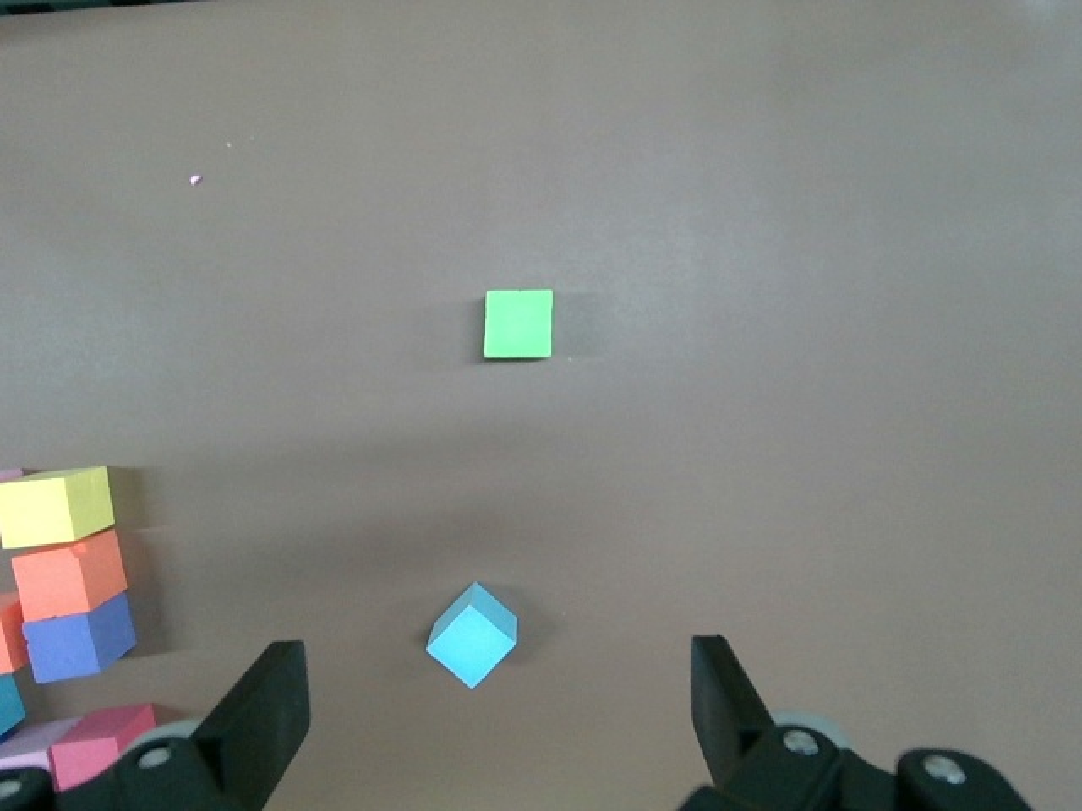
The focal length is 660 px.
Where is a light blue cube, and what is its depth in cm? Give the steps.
Pixel: (475, 632)
Edge pixels: (445, 667), (502, 604)
Size in pixels = √((502 - 445)² + (667 - 604)²) = 85 px
True size ≈ 7.8 cm
Depth = focal length · true size / size in pixels = 660 · 7.8 / 85 = 60.6 cm
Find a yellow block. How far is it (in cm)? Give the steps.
Pixel: (65, 506)
Edge pixels: (50, 474), (59, 542)
Size in pixels = √((59 - 50)² + (542 - 474)²) = 69 px
True size ≈ 6.2 cm
Depth = focal length · true size / size in pixels = 660 · 6.2 / 69 = 59.3 cm
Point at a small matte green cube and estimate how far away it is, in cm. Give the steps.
Pixel: (516, 313)
Edge pixels: (518, 291), (518, 357)
Size in pixels = 357 - 291 = 66 px
True size ≈ 5.8 cm
Depth = focal length · true size / size in pixels = 660 · 5.8 / 66 = 58.0 cm
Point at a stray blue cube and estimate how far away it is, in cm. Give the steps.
Pixel: (73, 646)
Edge pixels: (73, 615), (92, 675)
Size in pixels = √((92 - 73)² + (675 - 615)²) = 63 px
True size ≈ 5.9 cm
Depth = focal length · true size / size in pixels = 660 · 5.9 / 63 = 61.8 cm
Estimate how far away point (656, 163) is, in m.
0.62
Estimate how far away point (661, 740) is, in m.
0.68
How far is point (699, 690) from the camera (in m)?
0.15
